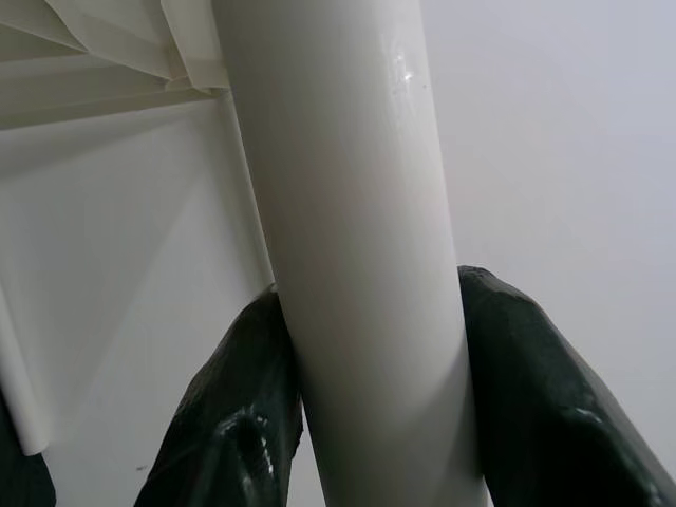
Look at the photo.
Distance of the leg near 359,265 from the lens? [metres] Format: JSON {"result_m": 0.063}
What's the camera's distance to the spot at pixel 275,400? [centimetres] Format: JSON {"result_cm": 6.3}
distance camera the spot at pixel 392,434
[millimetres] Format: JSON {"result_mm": 67}
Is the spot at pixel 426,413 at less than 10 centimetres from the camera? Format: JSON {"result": true}
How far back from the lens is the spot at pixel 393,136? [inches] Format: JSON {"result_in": 2.5}
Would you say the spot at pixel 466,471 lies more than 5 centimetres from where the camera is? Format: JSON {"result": true}
